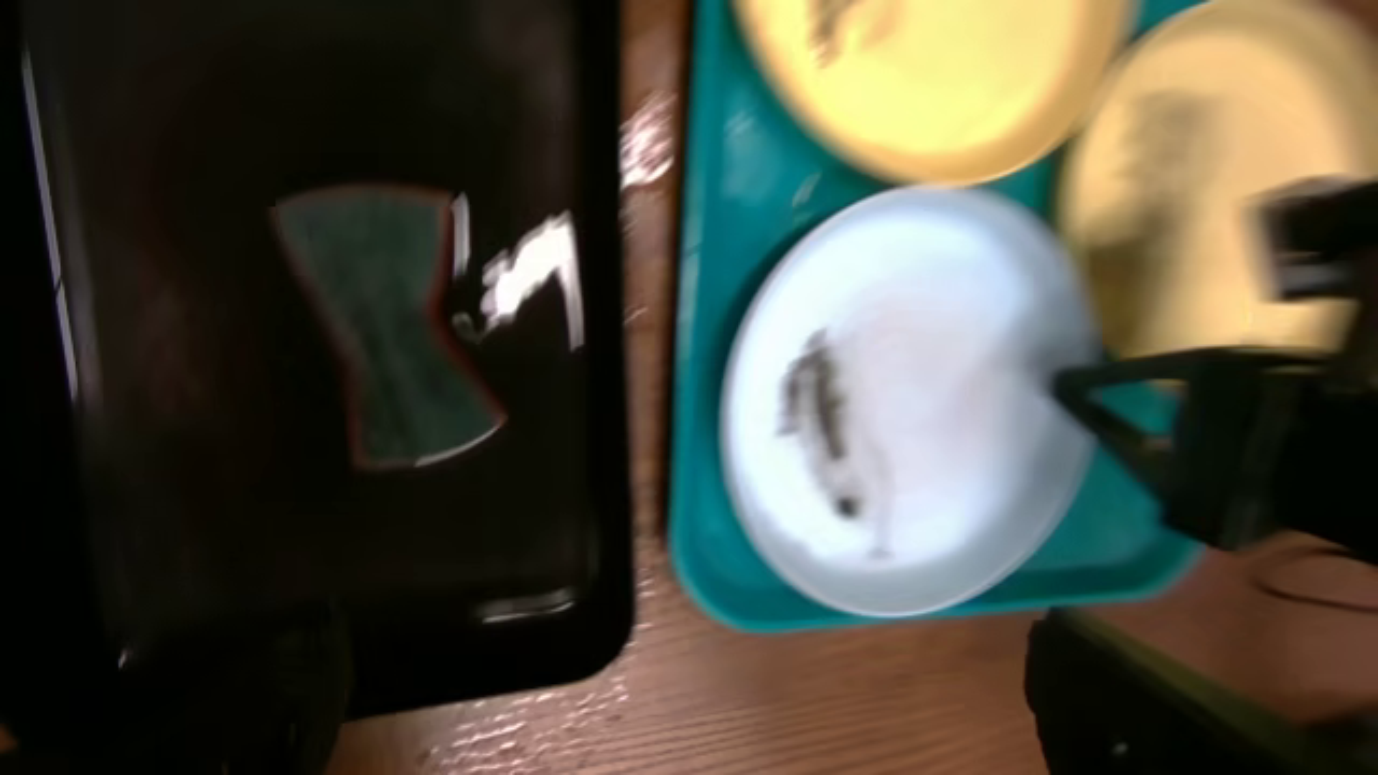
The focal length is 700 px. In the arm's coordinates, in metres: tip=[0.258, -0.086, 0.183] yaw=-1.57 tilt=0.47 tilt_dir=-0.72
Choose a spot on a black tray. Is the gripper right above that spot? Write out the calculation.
Black tray: at (222, 106)
Spot straight below the gripper: (536, 427)
Error right in the picture ≈ -0.099 m
Error up in the picture ≈ 0.110 m
Picture right, in the arm's axes = (cos(yaw), sin(yaw)) = (cos(-1.57), sin(-1.57)) = (0.001, -1.000)
Picture up, in the arm's axes = (-sin(yaw), cos(yaw)) = (1.000, 0.001)
Move = error right · picture right + error up · picture up = -0.099 · (0.001, -1.000) + 0.110 · (1.000, 0.001) = (0.110, 0.099) m
Target = tip + move = (0.258, -0.086) + (0.110, 0.099) = (0.368, 0.013) m
Length of the move = √(0.110² + 0.099²) = 0.148 m
Lined up (within 0.02 m)? 0.148 ≥ 0.02, so no
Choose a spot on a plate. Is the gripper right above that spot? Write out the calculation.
Plate: at (907, 453)
Spot straight below the gripper: (536, 427)
Error right in the picture ≈ 0.168 m
Error up in the picture ≈ -0.018 m
Picture right, in the arm's axes = (cos(yaw), sin(yaw)) = (cos(-1.57), sin(-1.57)) = (0.001, -1.000)
Picture up, in the arm's axes = (-sin(yaw), cos(yaw)) = (1.000, 0.001)
Move = error right · picture right + error up · picture up = 0.168 · (0.001, -1.000) + (-0.018) · (1.000, 0.001) = (-0.018, -0.168) m
Target = tip + move = (0.258, -0.086) + (-0.018, -0.168) = (0.240, -0.254) m
Length of the move = √((-0.018)² + (-0.168)²) = 0.169 m
Lined up (within 0.02 m)? 0.169 ≥ 0.02, so no
